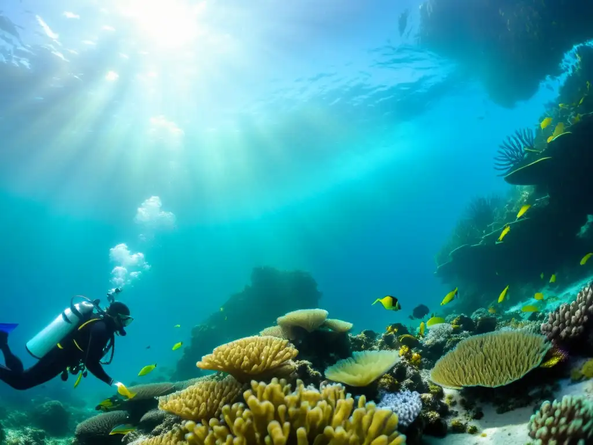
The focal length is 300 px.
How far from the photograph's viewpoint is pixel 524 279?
1359cm

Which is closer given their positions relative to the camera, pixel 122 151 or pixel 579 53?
pixel 579 53

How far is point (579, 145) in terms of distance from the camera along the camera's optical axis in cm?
1027

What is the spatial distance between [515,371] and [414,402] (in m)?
1.17

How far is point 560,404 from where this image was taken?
2.35 m

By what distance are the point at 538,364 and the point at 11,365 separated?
8775 millimetres

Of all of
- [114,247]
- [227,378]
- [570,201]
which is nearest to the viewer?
[227,378]

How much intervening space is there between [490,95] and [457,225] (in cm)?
1138

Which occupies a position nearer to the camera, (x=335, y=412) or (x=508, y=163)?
(x=335, y=412)

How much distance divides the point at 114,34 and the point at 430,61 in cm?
2248

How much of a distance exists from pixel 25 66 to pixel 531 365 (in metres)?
27.2

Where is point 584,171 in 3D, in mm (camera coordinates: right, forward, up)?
(10012, 10438, 1761)

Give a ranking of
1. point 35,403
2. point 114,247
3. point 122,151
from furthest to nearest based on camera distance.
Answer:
point 114,247 > point 122,151 > point 35,403

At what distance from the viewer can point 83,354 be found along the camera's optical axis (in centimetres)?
599

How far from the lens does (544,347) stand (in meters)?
3.34

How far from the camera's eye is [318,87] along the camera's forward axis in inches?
995

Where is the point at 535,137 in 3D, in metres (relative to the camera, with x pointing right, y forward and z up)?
(12.36, 15.51, 4.41)

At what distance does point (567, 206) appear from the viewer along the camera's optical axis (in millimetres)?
11219

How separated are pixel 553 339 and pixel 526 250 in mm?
11365

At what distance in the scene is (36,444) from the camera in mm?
9672

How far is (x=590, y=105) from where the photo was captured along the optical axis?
11820 mm

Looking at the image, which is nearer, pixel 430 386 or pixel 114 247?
pixel 430 386

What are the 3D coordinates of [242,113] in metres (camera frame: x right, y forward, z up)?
(-4.90, 27.16, 9.87)
